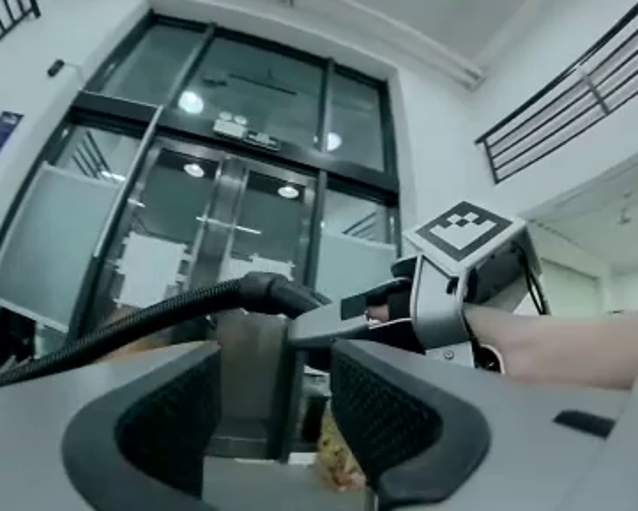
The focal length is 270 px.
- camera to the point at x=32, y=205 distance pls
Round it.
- Roughly 144 centimetres.
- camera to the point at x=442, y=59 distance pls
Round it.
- Roughly 321 centimetres.
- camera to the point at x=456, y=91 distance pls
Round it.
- Roughly 363 centimetres.
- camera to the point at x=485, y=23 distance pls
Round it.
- Roughly 309 centimetres.
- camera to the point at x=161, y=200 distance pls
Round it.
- Roughly 192 centimetres.
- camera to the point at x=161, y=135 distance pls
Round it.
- Roughly 202 centimetres.
